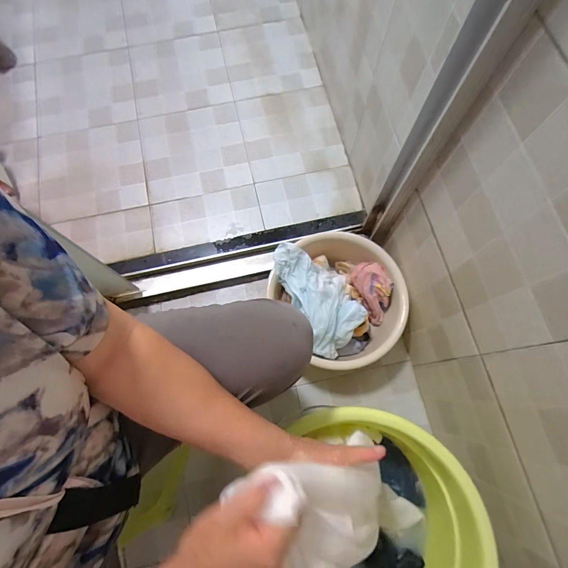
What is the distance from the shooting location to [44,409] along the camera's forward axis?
0.22m

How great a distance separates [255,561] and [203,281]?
0.67 meters

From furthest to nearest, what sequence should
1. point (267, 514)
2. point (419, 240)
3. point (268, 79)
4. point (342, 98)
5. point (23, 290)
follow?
point (268, 79), point (342, 98), point (419, 240), point (267, 514), point (23, 290)

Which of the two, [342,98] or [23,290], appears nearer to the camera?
[23,290]

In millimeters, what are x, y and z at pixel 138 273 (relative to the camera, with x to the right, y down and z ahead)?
(-370, -25, 822)

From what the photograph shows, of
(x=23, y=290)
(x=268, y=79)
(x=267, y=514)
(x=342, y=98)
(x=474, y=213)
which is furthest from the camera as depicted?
(x=268, y=79)

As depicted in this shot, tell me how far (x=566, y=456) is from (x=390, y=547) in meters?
0.32

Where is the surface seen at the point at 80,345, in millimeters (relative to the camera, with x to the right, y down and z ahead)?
(-170, 52, 267)

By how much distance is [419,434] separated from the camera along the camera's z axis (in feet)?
1.52

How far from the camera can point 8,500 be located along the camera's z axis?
0.20 m

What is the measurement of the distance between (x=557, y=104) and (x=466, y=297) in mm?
288

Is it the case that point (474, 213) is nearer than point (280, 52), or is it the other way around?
point (474, 213)

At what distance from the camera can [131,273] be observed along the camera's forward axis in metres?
0.82

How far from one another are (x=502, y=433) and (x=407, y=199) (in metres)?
0.45

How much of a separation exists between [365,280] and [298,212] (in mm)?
283

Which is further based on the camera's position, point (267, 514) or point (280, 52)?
point (280, 52)

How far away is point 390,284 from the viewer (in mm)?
759

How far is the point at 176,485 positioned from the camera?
2.163ft

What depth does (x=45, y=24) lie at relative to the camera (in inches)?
42.07

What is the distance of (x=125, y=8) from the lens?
1109 millimetres

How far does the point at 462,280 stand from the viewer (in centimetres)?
54.2

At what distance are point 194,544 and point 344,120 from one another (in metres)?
0.97

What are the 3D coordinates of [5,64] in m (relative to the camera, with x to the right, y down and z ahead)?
(-0.833, -0.652, 0.988)
